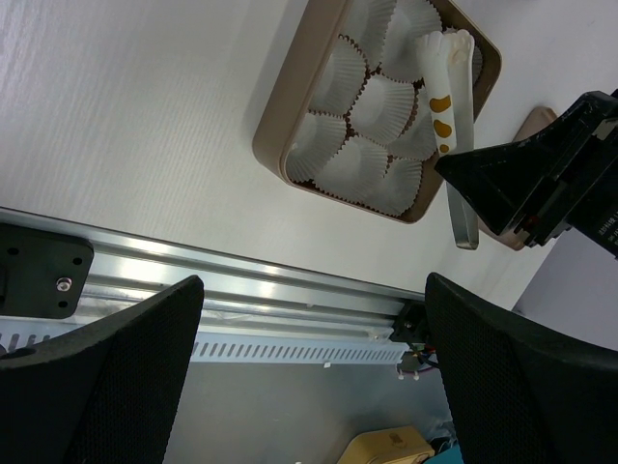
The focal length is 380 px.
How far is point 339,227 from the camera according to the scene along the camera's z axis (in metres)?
0.422

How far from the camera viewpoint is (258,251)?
15.00 inches

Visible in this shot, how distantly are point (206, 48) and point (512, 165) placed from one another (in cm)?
23.2

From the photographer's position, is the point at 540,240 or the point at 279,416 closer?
the point at 540,240

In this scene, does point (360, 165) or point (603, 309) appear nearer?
point (360, 165)

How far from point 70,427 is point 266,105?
0.937 feet

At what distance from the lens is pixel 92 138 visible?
265mm

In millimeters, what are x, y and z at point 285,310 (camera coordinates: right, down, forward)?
(-34, 88, 434)

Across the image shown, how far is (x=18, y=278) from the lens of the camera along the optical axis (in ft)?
0.899

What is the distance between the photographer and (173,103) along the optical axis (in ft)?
0.923

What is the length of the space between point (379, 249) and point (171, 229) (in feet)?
0.827

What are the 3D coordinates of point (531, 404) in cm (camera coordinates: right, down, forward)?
(4.2, 3.3, 7.3)

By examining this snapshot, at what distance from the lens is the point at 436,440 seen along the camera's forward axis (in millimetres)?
793

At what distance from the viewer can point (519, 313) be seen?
0.802 m

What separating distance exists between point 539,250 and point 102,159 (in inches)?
28.42

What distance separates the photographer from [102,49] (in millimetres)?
245

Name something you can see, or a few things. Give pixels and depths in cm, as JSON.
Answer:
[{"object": "box", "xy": [272, 126], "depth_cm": 30.2}]

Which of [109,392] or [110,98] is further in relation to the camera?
[110,98]
